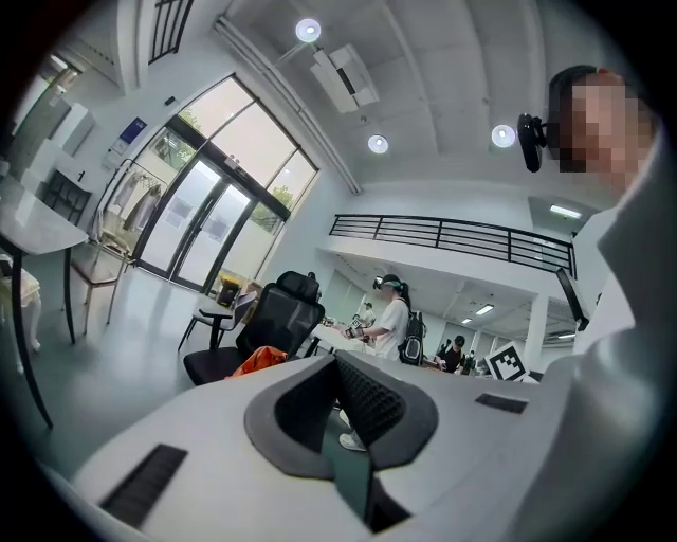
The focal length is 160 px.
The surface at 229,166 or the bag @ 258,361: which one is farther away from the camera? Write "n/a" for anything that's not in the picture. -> The surface at 229,166.
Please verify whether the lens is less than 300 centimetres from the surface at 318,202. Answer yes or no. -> No.
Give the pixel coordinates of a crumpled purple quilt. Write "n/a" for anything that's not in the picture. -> n/a
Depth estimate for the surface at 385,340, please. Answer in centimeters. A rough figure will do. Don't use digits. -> One hundred nineteen centimetres.
